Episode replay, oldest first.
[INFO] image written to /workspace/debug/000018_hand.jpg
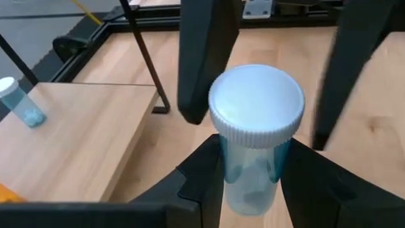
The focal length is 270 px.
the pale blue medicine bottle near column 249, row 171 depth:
8.4 cm
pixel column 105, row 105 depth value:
34.6 cm
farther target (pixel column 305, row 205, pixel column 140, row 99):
pixel column 140, row 99
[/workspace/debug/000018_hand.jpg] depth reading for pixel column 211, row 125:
34.7 cm
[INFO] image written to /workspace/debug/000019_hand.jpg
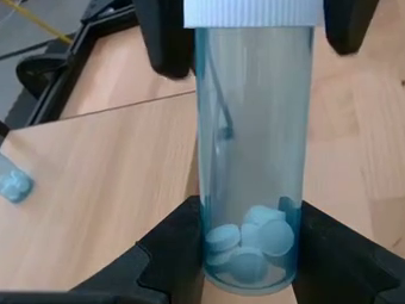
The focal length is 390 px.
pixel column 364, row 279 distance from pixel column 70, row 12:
322.9 cm
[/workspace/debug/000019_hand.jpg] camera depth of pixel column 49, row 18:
303.6 cm
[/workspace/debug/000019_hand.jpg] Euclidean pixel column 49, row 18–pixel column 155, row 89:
306.0 cm
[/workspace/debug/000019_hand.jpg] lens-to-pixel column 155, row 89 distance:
38.1 cm
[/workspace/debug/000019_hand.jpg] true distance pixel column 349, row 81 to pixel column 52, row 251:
23.8 cm
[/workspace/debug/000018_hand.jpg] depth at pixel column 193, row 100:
6.9 cm
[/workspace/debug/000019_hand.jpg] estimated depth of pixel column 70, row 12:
292.8 cm
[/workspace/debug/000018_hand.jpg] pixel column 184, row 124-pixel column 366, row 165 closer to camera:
pixel column 366, row 165
